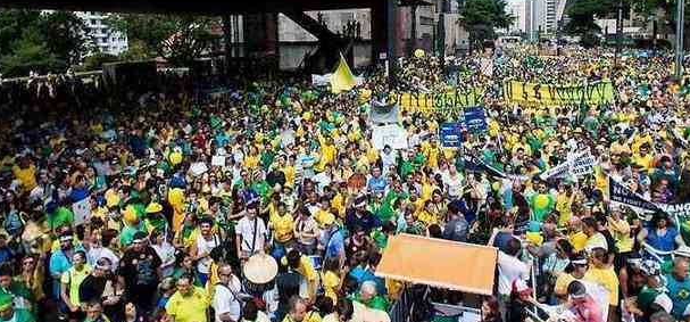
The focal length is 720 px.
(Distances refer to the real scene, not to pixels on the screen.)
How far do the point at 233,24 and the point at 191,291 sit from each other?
53.7 meters

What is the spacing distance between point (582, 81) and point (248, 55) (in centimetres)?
3396

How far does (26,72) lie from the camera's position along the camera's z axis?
69.1m

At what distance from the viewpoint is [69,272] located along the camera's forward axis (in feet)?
24.2

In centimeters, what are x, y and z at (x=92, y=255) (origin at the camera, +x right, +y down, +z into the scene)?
(-274, 102, 792)

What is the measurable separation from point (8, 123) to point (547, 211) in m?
14.7

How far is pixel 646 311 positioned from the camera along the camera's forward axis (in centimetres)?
652

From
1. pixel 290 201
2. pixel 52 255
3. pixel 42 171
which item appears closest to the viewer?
pixel 52 255

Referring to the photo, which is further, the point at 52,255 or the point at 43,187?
the point at 43,187

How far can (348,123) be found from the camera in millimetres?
18348

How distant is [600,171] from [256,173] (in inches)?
221

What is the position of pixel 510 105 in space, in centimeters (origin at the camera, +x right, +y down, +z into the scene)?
(486, -163, 2115)

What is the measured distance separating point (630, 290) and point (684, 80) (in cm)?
2017

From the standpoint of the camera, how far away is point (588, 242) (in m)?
7.86

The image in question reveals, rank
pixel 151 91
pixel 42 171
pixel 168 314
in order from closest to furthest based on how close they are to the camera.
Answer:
pixel 168 314 < pixel 42 171 < pixel 151 91

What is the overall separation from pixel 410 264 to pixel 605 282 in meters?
1.95

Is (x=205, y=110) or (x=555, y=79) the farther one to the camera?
(x=555, y=79)

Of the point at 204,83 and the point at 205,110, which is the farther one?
the point at 204,83

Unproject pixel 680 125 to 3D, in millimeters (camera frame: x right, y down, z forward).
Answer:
(7387, -777, 15835)

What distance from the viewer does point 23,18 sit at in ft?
238

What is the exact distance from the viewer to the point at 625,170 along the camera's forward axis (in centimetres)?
1150

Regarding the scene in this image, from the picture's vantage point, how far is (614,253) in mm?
7942

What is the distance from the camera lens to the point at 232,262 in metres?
9.31
